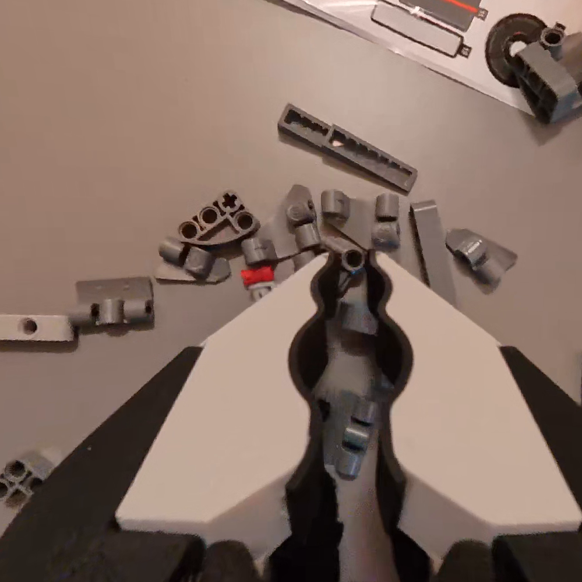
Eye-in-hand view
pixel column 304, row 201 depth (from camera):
15.8 centimeters
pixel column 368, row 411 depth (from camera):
14.6 centimeters
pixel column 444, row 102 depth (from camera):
15.6 centimeters
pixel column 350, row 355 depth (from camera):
15.5 centimeters
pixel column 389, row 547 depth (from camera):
15.0 centimeters
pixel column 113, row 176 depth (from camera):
16.8 centimeters
